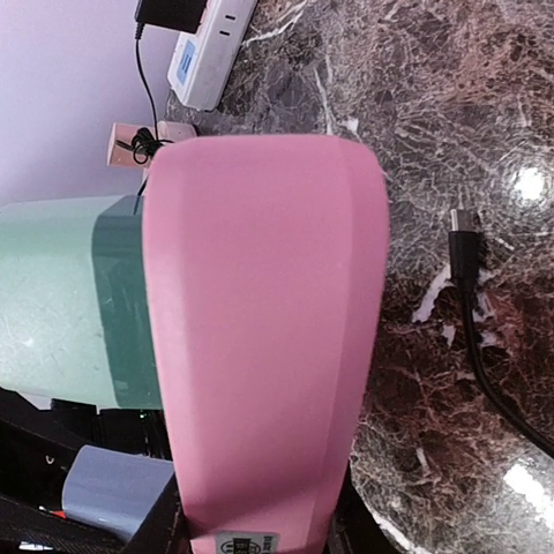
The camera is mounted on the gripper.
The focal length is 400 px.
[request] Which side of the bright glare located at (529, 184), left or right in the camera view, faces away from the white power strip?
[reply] right
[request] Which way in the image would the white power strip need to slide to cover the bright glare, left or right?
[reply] right
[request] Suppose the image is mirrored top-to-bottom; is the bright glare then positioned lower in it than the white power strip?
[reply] no
